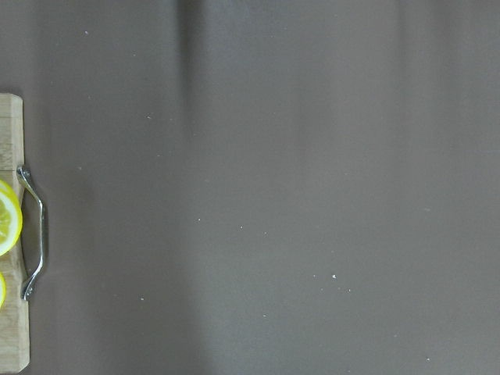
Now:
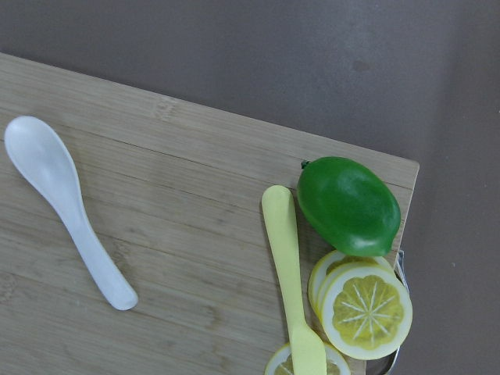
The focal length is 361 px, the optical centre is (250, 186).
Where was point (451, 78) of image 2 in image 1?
[37, 13]
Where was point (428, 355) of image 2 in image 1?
[77, 244]
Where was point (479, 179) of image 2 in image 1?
[82, 93]
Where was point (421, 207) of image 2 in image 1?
[41, 129]
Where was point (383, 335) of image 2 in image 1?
[1, 237]
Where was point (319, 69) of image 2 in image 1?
out of view
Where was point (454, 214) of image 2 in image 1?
[69, 127]
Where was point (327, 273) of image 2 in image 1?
out of view
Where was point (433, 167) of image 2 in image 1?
[41, 93]
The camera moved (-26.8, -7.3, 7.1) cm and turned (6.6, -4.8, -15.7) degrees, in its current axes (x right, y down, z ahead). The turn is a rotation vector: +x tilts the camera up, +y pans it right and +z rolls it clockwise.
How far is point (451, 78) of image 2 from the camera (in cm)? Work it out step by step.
In image 1: (37, 13)
Lens distortion: small
Without the rotation = (37, 13) rotated by (-6.6, 4.8, 15.7) degrees = (129, 25)
Disparity in x = 129 - 451 = -322 px
Pixels from centre = 129 - 250 = -121 px
Depth = (focal length * move right - pixels from centre * move ahead) / disparity = (361 * (-26.8) - (-121) * 7.1) / (-322) = (-9674.8 - (-859.1)) / (-322) = -8815.7 / (-322) = 27.4 cm
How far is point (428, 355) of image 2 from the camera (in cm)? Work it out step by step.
In image 1: (77, 244)
Lens distortion: small
Without the rotation = (77, 244) rotated by (-6.6, 4.8, 15.7) degrees = (95, 240)
Disparity in x = 95 - 428 = -333 px
Pixels from centre = 95 - 250 = -155 px
Depth = (focal length * move right - pixels from centre * move ahead) / disparity = (361 * (-26.8) - (-155) * 7.1) / (-333) = (-9674.8 - (-1100.5)) / (-333) = -8574.3 / (-333) = 25.7 cm
